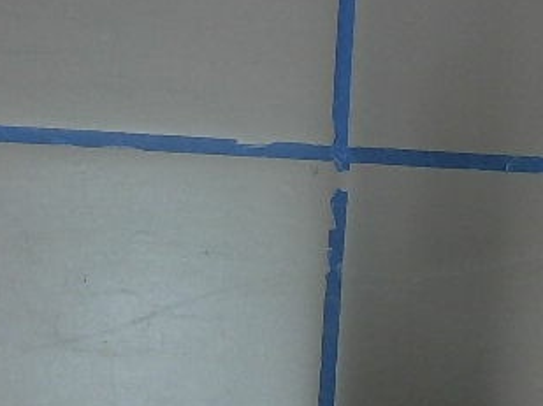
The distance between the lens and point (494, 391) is 19.4 inches.
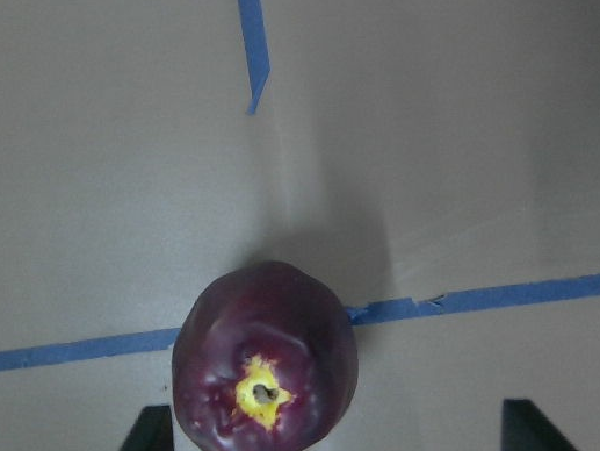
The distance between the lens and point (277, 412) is 7.6 inches.
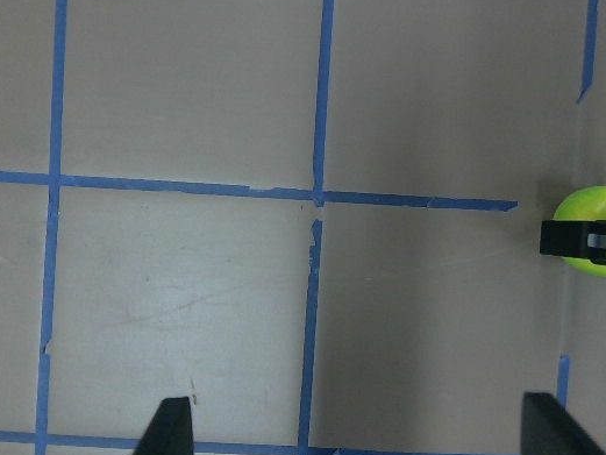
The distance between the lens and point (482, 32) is 19.0 inches.
